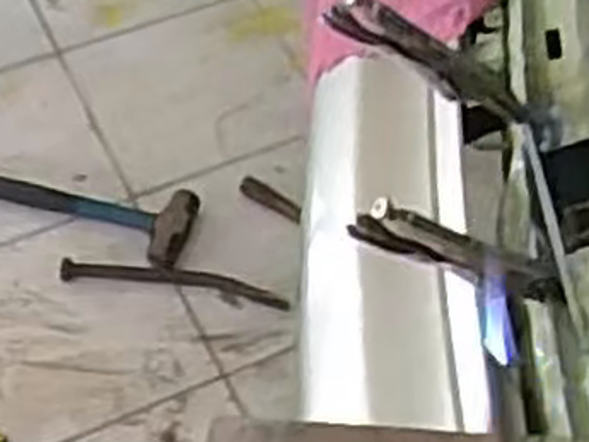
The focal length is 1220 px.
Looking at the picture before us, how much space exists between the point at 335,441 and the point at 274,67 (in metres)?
1.215

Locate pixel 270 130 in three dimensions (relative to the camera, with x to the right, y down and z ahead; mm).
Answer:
(-33, -129, 1732)

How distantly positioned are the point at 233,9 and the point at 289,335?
2.031ft

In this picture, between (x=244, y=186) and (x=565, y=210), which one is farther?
(x=244, y=186)

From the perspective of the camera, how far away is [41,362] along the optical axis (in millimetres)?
1503

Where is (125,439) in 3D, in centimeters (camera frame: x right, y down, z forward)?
(-19.6, 25.4, 144.0)

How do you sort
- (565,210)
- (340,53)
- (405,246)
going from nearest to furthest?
(405,246) → (565,210) → (340,53)

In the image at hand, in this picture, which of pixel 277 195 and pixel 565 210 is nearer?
pixel 565 210

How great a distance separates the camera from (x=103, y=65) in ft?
5.940

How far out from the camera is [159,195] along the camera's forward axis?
1682 millimetres

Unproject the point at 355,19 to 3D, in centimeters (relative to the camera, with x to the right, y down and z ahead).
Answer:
(3.7, -12.0, 72.3)

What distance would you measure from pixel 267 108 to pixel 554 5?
926 mm

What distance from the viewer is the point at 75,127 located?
170.0cm

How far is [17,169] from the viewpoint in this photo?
1.664 meters

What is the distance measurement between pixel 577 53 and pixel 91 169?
38.20 inches

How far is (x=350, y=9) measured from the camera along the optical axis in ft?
2.360

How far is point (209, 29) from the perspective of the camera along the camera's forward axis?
1.890 m

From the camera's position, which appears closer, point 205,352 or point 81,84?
point 205,352

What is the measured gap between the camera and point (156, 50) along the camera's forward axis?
6.076ft

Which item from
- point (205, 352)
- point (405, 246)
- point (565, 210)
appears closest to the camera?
point (405, 246)

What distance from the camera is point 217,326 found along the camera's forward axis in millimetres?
1534

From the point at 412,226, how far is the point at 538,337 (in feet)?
0.381
